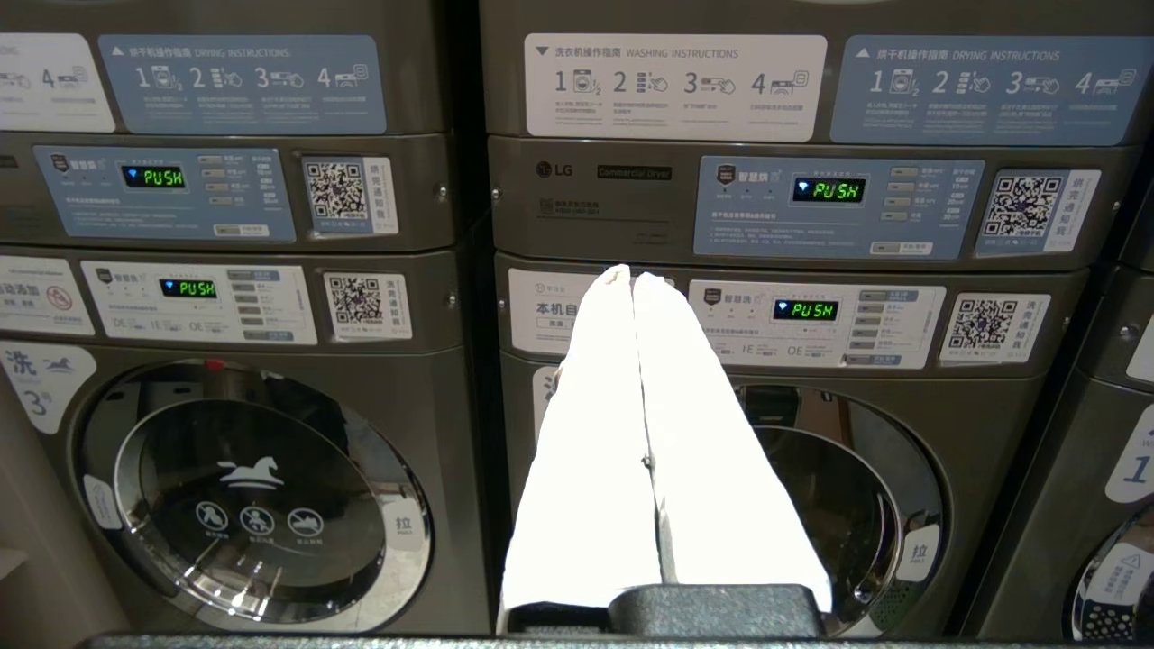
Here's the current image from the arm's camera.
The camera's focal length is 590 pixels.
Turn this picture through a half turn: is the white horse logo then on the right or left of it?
right
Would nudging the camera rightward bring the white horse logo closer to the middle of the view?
no
